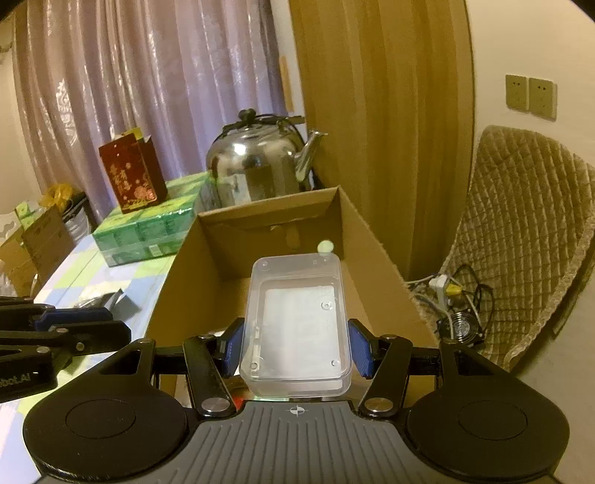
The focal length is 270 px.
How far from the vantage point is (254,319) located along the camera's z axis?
13.9 centimetres

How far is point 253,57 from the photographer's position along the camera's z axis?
1129 millimetres

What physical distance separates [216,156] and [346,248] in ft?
1.14

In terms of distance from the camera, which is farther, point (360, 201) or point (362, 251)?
point (360, 201)

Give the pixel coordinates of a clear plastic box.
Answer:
[298, 324]

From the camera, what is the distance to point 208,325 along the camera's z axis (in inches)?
13.74

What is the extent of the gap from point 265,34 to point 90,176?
1305mm

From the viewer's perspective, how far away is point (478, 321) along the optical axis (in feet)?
1.98

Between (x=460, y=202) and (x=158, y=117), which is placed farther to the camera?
(x=158, y=117)

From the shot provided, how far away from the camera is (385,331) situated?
281 mm

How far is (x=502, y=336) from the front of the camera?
21.12 inches

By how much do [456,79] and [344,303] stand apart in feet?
2.58

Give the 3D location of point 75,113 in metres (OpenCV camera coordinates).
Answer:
(-1.330, -0.882, 1.118)

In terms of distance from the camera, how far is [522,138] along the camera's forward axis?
0.42 m

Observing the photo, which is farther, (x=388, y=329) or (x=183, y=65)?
(x=183, y=65)

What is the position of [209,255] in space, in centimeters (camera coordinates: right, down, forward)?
(-13.1, -0.5, 41.8)

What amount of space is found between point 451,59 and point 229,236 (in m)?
0.74

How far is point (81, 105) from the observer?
1103 millimetres
